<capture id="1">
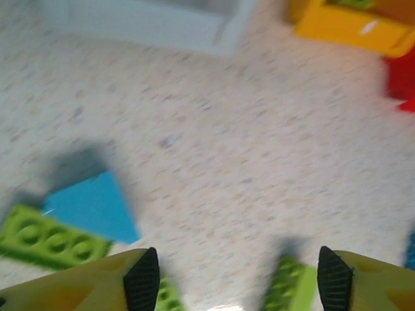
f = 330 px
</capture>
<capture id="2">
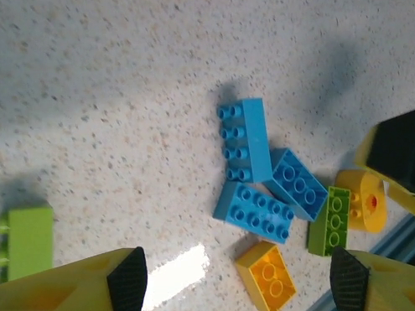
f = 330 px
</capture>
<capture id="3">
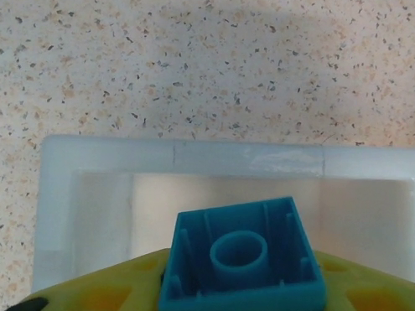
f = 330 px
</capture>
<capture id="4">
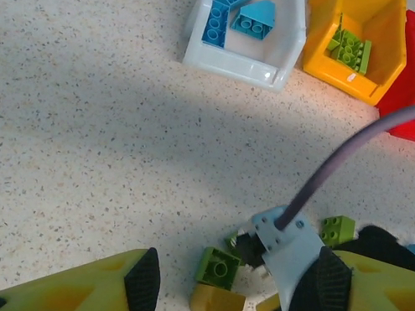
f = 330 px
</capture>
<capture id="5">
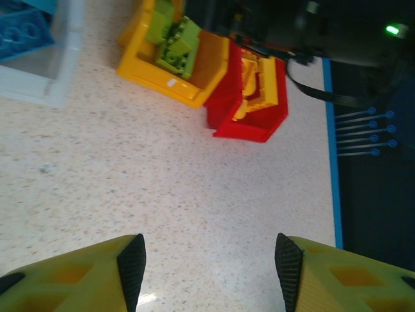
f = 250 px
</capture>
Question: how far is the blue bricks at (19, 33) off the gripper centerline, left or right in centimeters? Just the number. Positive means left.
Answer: +17.3

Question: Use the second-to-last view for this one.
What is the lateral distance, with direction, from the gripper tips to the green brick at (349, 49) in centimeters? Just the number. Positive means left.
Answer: -15.6

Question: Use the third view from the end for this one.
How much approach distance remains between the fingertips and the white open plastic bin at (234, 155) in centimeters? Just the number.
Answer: 1.7

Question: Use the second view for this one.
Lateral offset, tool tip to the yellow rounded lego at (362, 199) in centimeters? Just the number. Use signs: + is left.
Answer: -11.9

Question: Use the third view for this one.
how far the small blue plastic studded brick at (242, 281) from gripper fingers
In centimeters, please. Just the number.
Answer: 1.9

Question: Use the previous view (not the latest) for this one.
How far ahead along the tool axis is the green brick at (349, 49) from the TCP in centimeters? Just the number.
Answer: 41.4

